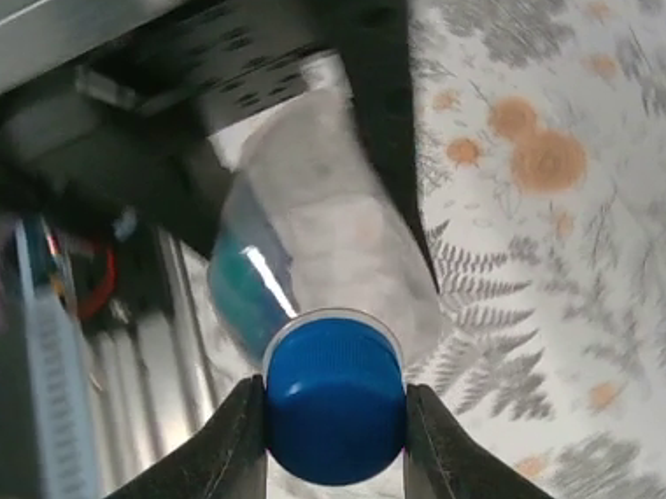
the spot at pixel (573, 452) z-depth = 14 in.
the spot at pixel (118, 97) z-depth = 6 in.
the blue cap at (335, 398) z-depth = 5 in.
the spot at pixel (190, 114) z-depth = 8 in.
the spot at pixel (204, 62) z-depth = 7 in.
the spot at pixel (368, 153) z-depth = 7 in.
